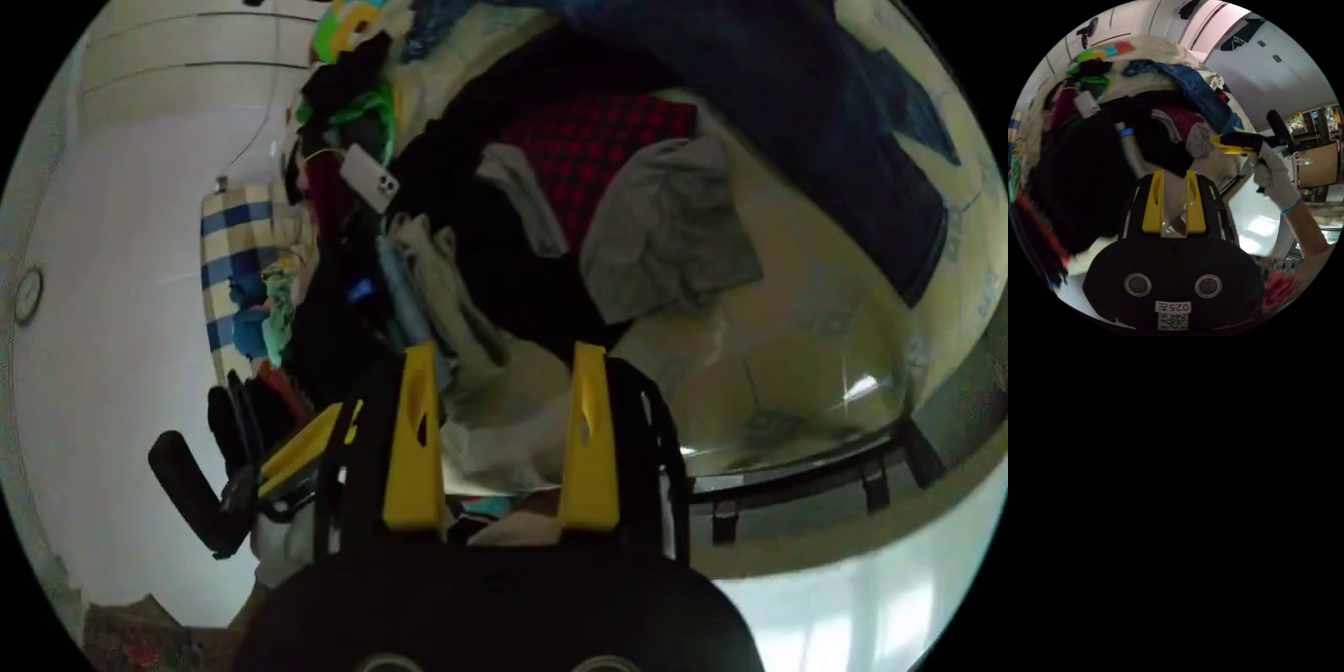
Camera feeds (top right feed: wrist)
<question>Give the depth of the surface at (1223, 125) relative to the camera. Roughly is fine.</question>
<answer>Around 400 millimetres.</answer>
